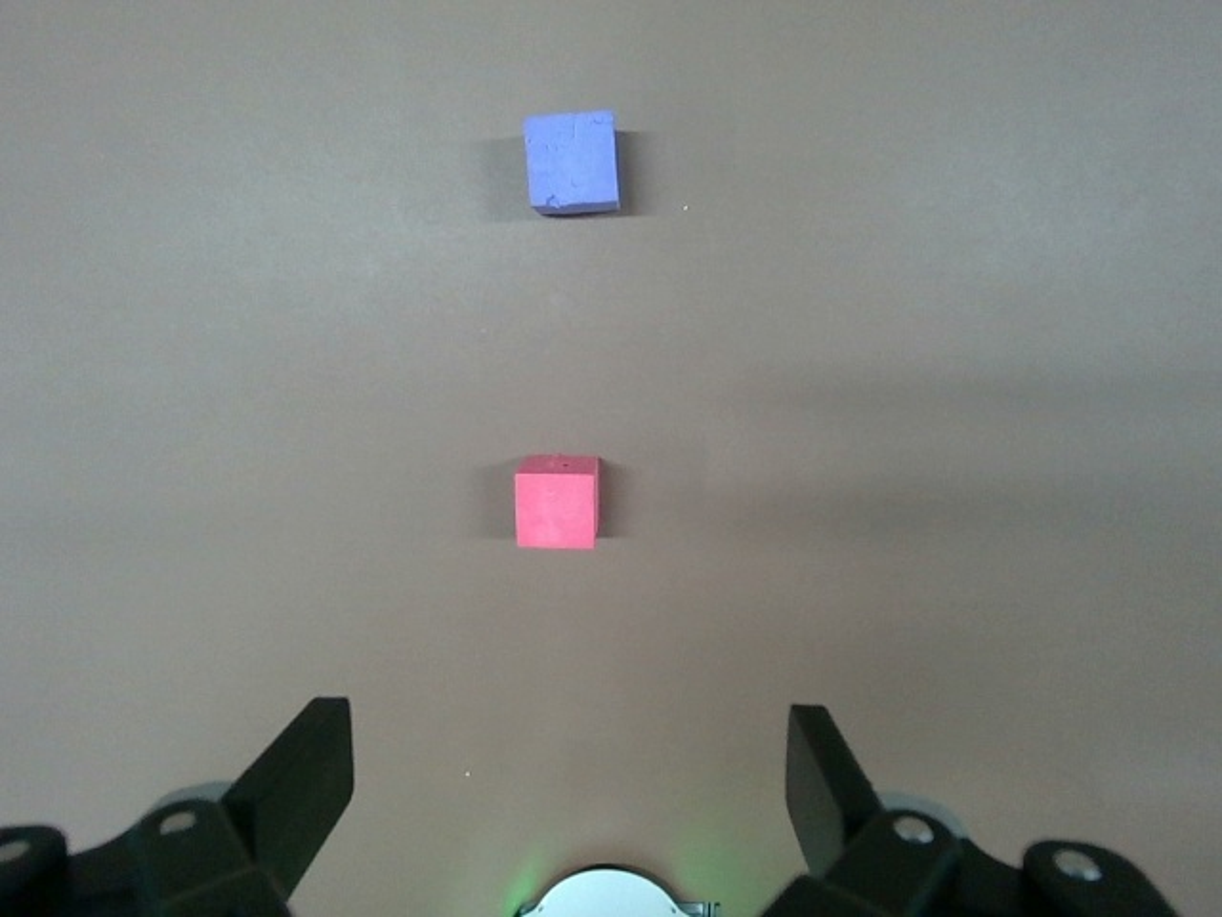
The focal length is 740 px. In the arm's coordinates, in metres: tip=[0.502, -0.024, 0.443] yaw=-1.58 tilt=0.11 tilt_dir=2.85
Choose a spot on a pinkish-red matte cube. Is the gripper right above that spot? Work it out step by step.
Pinkish-red matte cube: at (554, 486)
Spot straight below the gripper: (620, 439)
Error right in the picture ≈ -0.049 m
Error up in the picture ≈ -0.026 m
Picture right, in the arm's axes = (cos(yaw), sin(yaw)) = (cos(-1.58), sin(-1.58)) = (-0.009, -1.000)
Picture up, in the arm's axes = (-sin(yaw), cos(yaw)) = (1.000, -0.009)
Move = error right · picture right + error up · picture up = -0.049 · (-0.009, -1.000) + (-0.026) · (1.000, -0.009) = (-0.026, 0.049) m
Target = tip + move = (0.502, -0.024) + (-0.026, 0.049) = (0.476, 0.025) m
Distance to move = √((-0.026)² + 0.049²) = 0.055 m
Lined up (within 0.02 m)? 0.055 ≥ 0.02, so no
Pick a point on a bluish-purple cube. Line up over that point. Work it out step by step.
Bluish-purple cube: at (569, 148)
Spot straight below the gripper: (620, 439)
Error right in the picture ≈ -0.030 m
Error up in the picture ≈ 0.211 m
Picture right, in the arm's axes = (cos(yaw), sin(yaw)) = (cos(-1.58), sin(-1.58)) = (-0.009, -1.000)
Picture up, in the arm's axes = (-sin(yaw), cos(yaw)) = (1.000, -0.009)
Move = error right · picture right + error up · picture up = -0.030 · (-0.009, -1.000) + 0.211 · (1.000, -0.009) = (0.211, 0.028) m
Target = tip + move = (0.502, -0.024) + (0.211, 0.028) = (0.713, 0.004) m
Distance to move = √(0.211² + 0.028²) = 0.213 m
Lined up to begin with (within 0.02 m)? 0.213 ≥ 0.02, so no
